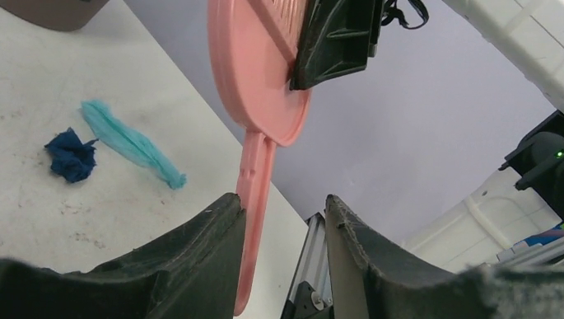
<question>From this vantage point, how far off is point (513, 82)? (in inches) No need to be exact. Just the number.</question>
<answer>22</answer>
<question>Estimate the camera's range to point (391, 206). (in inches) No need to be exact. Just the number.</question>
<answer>27</answer>
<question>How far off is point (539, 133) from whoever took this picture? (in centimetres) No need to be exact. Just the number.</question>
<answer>35</answer>
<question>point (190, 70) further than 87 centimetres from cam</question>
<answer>no</answer>
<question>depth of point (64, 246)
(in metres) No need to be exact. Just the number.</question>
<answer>0.31</answer>
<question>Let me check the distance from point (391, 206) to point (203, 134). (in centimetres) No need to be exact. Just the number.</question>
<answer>38</answer>
